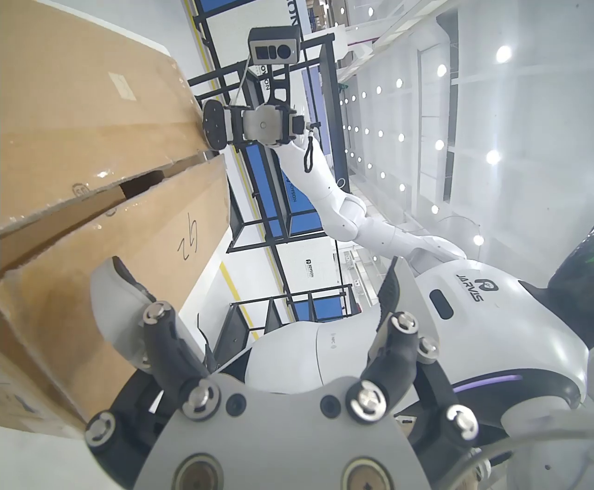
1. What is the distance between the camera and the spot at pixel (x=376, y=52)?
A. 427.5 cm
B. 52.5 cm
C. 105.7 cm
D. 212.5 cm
A.
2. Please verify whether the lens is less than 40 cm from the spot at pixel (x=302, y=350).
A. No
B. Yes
A.
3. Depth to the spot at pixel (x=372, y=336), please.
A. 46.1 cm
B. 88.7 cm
A.
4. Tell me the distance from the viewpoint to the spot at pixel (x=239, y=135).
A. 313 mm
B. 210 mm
A.
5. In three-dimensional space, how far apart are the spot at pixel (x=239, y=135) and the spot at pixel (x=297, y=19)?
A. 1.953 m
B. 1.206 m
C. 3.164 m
C.
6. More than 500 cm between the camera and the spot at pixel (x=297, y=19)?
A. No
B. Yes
A.
